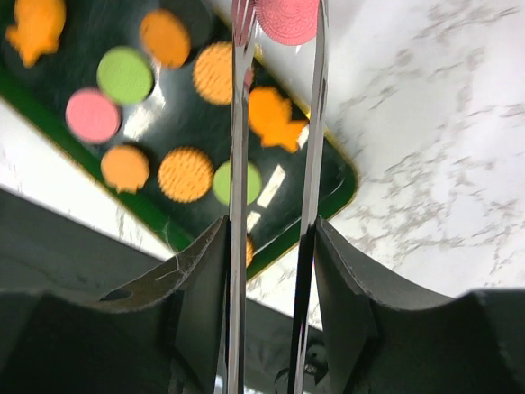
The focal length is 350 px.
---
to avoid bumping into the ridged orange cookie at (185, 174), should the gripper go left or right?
right
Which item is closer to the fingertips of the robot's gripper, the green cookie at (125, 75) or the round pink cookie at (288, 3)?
round pink cookie
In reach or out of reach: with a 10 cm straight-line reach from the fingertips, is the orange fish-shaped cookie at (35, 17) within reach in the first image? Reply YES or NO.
NO.
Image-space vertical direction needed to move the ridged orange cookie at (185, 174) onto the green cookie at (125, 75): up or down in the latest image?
up
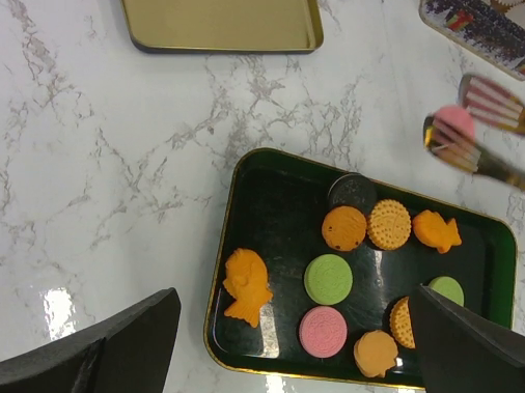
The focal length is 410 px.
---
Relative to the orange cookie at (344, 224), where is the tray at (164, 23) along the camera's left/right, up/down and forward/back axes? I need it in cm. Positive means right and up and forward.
-15.2, 16.6, -2.3
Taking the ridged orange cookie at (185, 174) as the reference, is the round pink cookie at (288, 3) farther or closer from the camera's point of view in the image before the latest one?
closer
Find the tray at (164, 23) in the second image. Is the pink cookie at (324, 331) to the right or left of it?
right
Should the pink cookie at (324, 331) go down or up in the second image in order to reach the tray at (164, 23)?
up
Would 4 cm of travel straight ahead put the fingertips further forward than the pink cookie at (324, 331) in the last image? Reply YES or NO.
NO.
